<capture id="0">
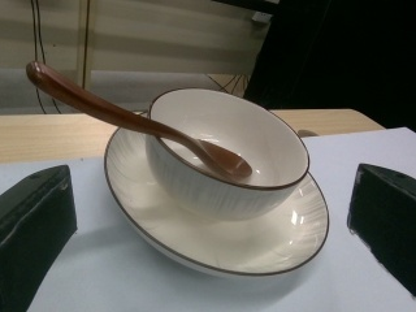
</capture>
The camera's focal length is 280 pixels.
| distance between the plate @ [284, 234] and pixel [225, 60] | 167 centimetres. |
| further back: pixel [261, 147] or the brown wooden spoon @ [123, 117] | Pixel [261, 147]. |
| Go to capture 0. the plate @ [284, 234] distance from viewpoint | 22 centimetres. |
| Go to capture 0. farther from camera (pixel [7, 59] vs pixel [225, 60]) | Pixel [225, 60]. |
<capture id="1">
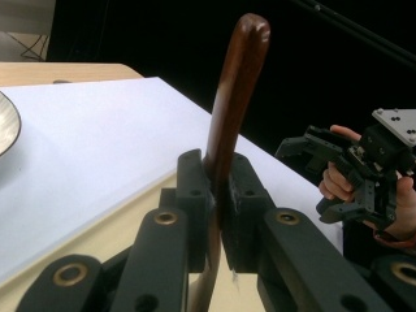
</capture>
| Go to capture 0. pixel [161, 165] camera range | 17 centimetres. |
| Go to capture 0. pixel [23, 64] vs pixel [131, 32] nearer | Pixel [23, 64]. |
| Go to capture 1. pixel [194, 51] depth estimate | 130 centimetres. |
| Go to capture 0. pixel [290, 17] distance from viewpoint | 127 centimetres. |
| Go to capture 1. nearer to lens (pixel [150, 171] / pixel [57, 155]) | Pixel [57, 155]. |
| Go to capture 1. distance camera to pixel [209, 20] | 124 centimetres. |
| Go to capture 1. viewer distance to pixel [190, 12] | 127 centimetres. |
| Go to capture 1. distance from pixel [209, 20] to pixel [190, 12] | 10 centimetres. |
